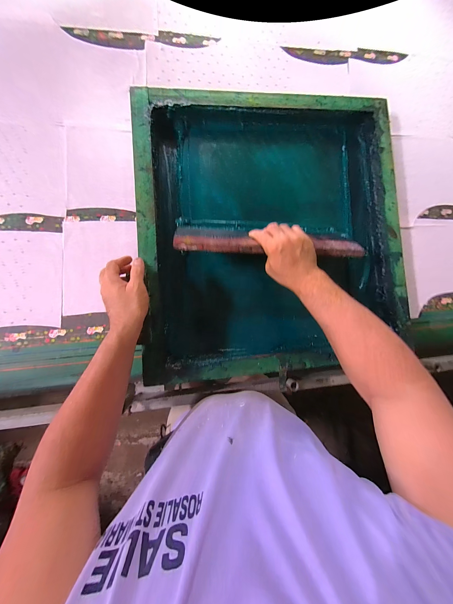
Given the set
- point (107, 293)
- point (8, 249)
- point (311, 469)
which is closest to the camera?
point (311, 469)

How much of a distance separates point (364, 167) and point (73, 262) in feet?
2.53

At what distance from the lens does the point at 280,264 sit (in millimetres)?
415

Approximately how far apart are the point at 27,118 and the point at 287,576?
0.85 m

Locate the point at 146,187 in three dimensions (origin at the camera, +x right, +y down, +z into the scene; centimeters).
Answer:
(-17.6, -25.0, 47.7)

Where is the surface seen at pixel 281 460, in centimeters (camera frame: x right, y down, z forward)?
(6.5, 18.8, 25.8)

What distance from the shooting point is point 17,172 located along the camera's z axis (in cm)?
48.3

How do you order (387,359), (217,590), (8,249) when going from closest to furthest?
1. (217,590)
2. (387,359)
3. (8,249)

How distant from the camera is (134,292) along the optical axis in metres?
0.38

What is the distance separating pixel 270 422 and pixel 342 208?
545 millimetres

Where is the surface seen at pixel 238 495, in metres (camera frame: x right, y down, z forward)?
(0.012, 0.206, 0.232)

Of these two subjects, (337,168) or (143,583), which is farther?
(337,168)

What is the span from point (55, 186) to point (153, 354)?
1.433 feet

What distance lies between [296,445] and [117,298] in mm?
356

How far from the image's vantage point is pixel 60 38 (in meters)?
0.51

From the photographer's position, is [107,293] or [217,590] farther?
[107,293]

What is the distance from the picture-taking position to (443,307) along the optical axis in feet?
1.98

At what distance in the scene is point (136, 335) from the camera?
1.301 ft

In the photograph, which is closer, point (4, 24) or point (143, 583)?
point (143, 583)

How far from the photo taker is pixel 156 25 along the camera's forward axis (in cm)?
53.9

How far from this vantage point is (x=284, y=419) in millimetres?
358

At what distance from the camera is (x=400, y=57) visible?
0.63m

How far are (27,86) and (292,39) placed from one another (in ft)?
2.20
